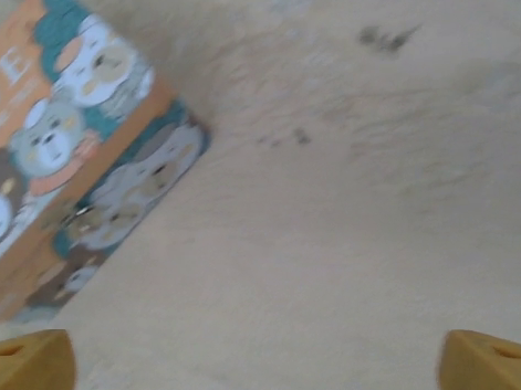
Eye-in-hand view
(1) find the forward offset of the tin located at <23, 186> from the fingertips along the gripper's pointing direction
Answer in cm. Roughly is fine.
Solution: 13 centimeters.
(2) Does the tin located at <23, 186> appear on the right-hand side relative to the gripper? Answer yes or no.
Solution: No.
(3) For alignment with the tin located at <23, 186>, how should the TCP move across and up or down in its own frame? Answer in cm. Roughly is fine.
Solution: Left: 12 centimeters, down: 2 centimeters.
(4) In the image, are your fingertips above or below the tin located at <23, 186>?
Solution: Below.
